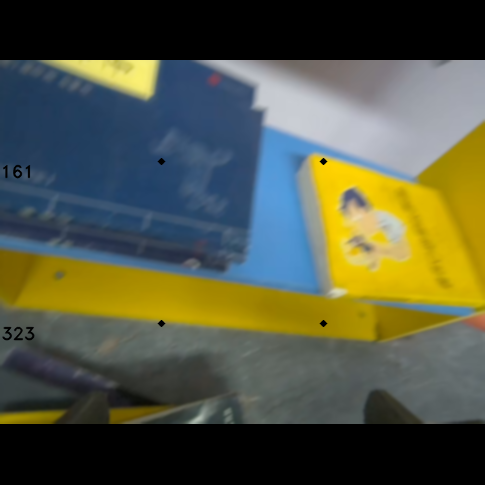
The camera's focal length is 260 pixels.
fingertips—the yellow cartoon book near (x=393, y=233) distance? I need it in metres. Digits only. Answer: 0.270
